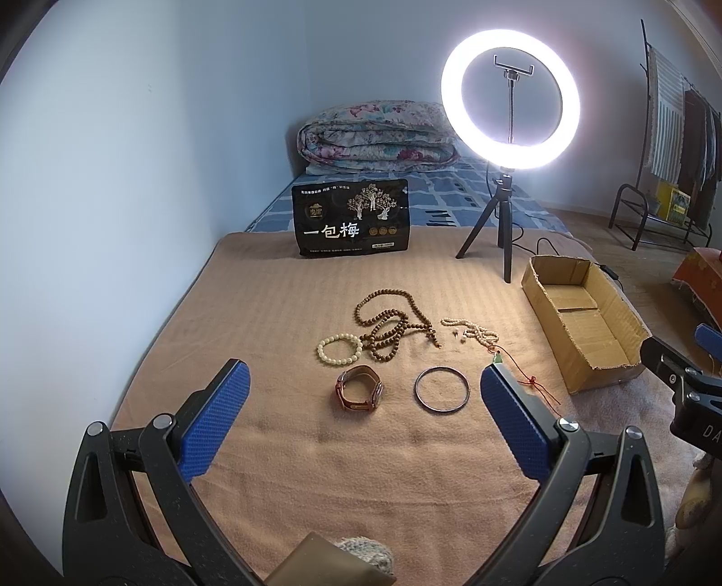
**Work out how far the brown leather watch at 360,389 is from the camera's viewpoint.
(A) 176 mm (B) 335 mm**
(B) 335 mm

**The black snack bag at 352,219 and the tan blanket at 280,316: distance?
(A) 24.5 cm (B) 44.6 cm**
(A) 24.5 cm

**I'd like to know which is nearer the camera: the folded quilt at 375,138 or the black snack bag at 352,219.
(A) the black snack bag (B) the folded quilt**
(A) the black snack bag

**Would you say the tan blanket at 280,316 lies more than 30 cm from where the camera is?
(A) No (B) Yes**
(B) Yes

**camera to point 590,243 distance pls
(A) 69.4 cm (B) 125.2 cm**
(B) 125.2 cm

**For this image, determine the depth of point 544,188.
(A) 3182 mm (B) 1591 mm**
(B) 1591 mm

